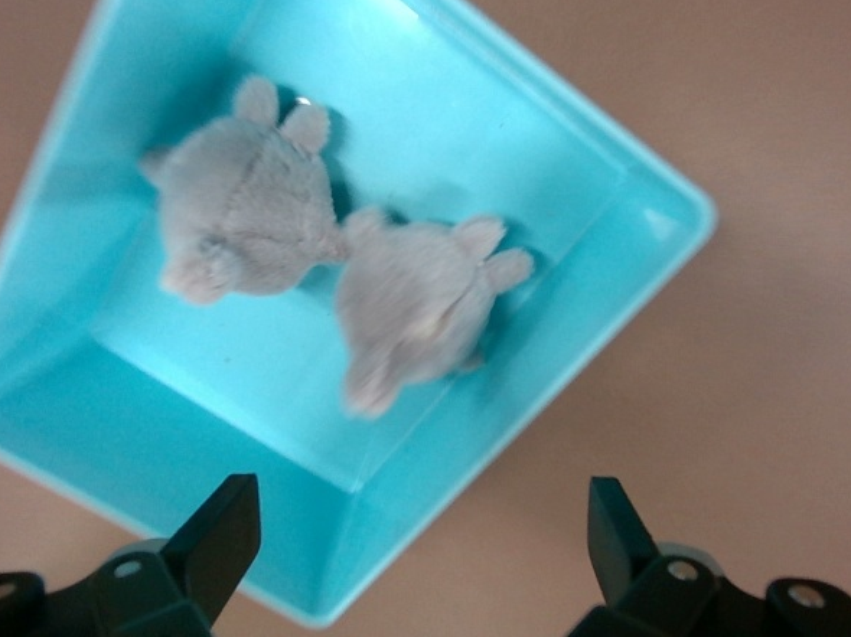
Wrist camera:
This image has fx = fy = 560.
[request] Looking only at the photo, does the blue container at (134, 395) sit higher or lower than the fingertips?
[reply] The blue container at (134, 395) is higher in the photo.
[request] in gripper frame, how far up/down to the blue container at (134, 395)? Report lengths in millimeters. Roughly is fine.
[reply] The up/down move of the end effector in its own frame that lines it up with the blue container at (134, 395) is 20 millimeters down.
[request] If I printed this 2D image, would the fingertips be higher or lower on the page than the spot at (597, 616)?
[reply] The fingertips are higher in the 2D image.
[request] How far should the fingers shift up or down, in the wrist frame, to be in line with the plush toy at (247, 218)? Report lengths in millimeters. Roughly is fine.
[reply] In the gripper frame, the vertical correction needed to align with the plush toy at (247, 218) is 91 millimeters up.
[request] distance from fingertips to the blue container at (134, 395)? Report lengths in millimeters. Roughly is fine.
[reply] The distance from the fingertips to the blue container at (134, 395) is 287 millimeters.
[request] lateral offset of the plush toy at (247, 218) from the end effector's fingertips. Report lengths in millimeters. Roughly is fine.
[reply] In the left-right direction, the plush toy at (247, 218) is displaced from the claw by 92 millimeters left.
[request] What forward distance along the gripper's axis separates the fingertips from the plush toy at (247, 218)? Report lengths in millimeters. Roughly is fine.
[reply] The along-axis distance from the fingertips to the plush toy at (247, 218) works out to 114 millimeters.
